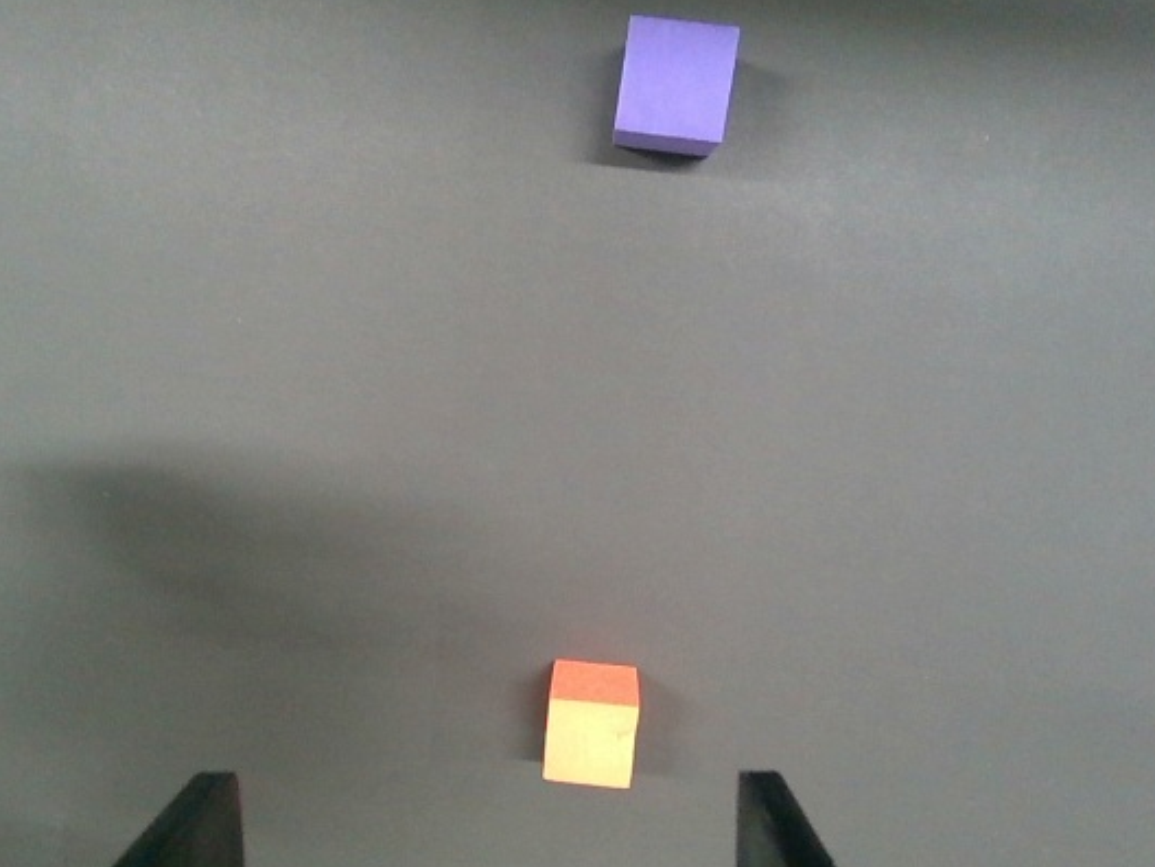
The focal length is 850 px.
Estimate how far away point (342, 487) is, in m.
0.605
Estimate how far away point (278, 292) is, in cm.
57.5
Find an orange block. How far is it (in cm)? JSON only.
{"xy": [593, 701], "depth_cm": 56.7}
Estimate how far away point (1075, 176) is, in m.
0.516
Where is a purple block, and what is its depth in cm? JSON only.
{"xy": [681, 62], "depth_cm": 47.6}
